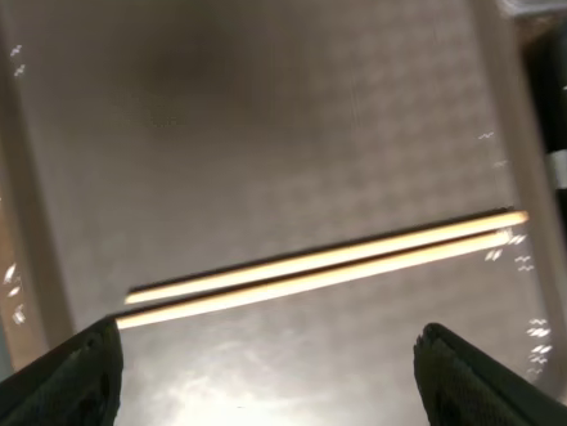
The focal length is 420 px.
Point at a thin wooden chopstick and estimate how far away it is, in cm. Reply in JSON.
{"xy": [323, 259], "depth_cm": 24.3}
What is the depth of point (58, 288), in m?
0.218
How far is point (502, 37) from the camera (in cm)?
26.6
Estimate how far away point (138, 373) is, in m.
0.223
